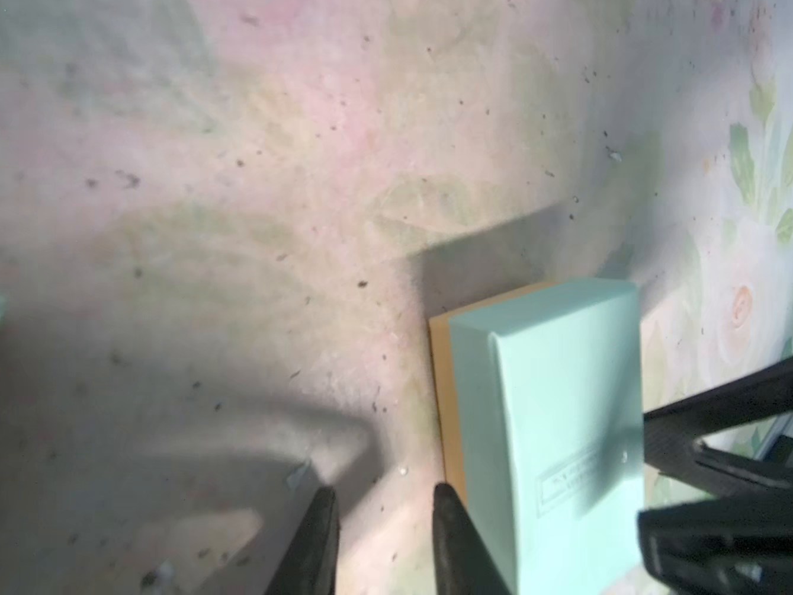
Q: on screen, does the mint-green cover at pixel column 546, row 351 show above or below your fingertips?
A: above
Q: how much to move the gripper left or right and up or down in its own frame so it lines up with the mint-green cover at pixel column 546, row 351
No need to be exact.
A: right by 4 cm; up by 3 cm
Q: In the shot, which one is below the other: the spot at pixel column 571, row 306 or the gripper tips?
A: the gripper tips
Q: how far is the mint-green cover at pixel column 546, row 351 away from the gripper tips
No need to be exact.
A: 5 cm
